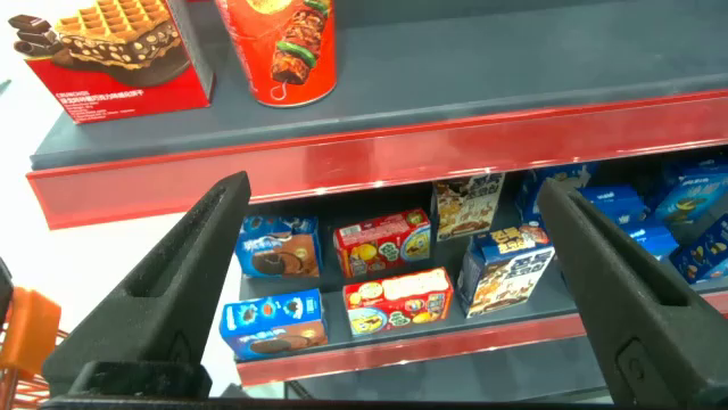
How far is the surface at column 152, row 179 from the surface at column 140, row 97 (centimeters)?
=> Approx. 7cm
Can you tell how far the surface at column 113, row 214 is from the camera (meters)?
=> Approx. 0.29m
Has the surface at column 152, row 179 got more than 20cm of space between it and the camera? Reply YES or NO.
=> YES
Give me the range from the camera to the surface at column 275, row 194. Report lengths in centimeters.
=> Approx. 29cm
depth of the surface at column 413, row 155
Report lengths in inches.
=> Approx. 11in
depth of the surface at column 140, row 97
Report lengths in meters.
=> Approx. 0.29m
